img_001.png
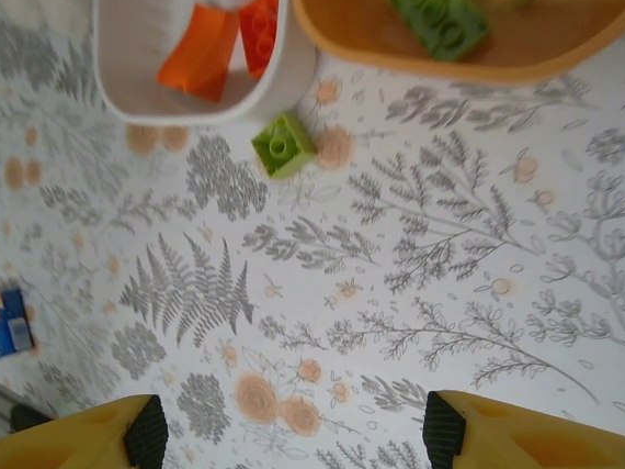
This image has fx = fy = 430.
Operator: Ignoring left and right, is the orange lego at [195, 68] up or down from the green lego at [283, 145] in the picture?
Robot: up
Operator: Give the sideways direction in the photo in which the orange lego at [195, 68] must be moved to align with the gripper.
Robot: right
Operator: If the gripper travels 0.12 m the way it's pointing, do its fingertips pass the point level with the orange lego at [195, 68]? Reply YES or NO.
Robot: NO
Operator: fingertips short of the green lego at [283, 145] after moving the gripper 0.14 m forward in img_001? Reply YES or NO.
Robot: YES
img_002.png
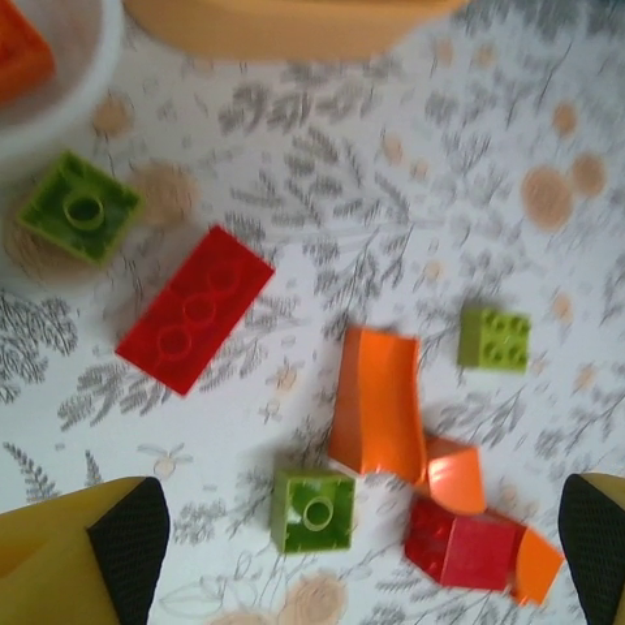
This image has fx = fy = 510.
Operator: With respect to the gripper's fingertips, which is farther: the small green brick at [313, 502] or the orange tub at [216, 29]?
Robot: the orange tub
